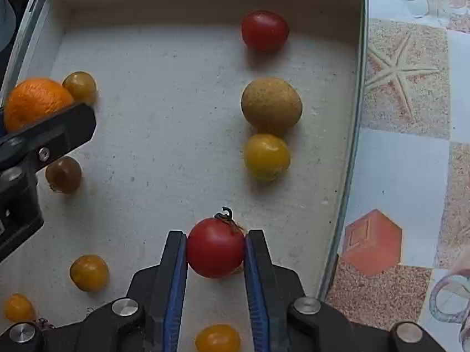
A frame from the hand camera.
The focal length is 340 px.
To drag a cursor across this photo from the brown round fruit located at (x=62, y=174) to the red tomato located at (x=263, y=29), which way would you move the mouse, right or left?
Right
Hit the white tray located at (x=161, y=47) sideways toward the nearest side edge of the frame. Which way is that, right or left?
Left
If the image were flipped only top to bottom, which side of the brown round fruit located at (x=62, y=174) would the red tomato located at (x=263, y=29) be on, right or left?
Right
